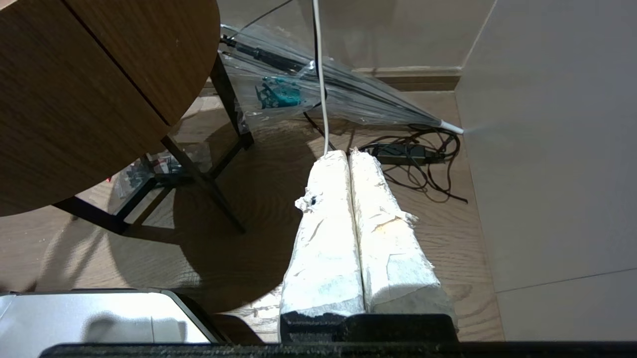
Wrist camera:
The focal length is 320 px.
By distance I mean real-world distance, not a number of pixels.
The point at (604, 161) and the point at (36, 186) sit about 59.7 centimetres from each other.
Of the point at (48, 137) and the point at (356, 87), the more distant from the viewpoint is the point at (356, 87).
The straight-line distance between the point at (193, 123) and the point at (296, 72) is 33.3 centimetres.
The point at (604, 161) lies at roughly 38.0 centimetres from the camera.
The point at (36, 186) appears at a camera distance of 26.8 centimetres.
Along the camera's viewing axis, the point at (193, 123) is 85.7 centimetres out.
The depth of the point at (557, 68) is 45.7 centimetres.
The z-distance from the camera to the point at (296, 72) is 70.7 centimetres.
